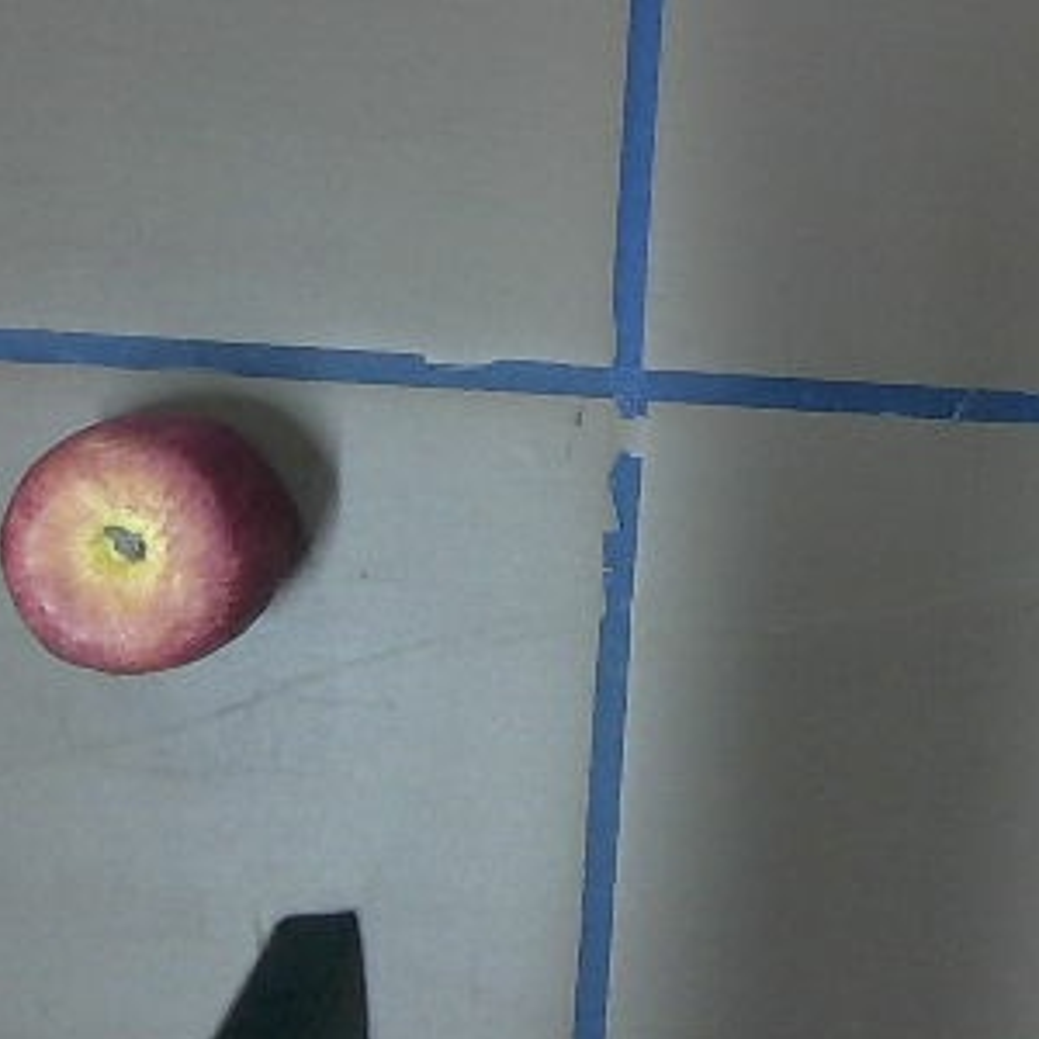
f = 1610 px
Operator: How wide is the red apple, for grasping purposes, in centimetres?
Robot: About 7.7 cm.
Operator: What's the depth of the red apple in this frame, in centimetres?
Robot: 43.9 cm or so.
